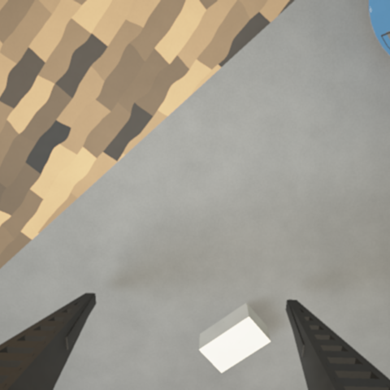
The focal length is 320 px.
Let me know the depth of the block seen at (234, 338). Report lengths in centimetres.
roughly 17.3 cm
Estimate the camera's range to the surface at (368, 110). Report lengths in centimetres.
roughly 14.9 cm
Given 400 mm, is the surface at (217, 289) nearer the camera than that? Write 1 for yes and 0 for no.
1
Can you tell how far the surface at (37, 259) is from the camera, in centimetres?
roughly 18.0 cm
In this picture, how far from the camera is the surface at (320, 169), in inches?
roughly 6.2 in
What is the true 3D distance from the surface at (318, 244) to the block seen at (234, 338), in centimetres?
roughly 7.0 cm
